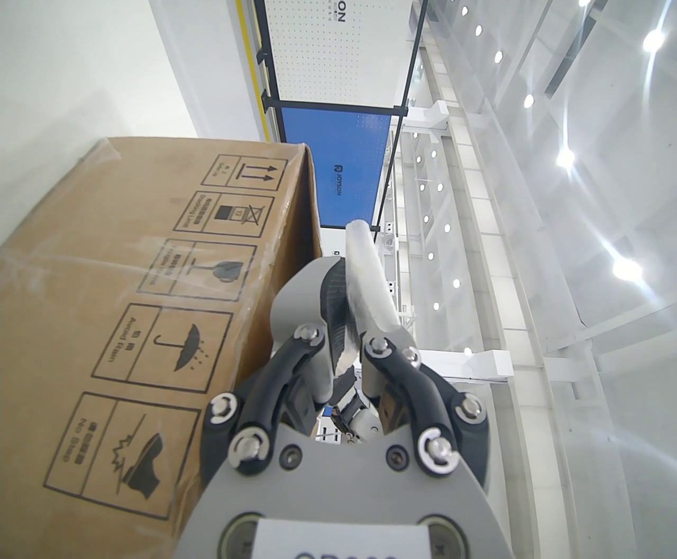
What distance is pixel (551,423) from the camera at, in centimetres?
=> Depth: 642.6cm.
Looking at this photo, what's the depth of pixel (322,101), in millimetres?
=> Estimated at 1990mm.
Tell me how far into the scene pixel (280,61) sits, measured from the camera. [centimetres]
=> About 175.5cm.
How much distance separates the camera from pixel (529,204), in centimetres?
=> About 827.5cm.
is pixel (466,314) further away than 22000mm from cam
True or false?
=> False.
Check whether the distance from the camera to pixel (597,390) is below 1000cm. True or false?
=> True.
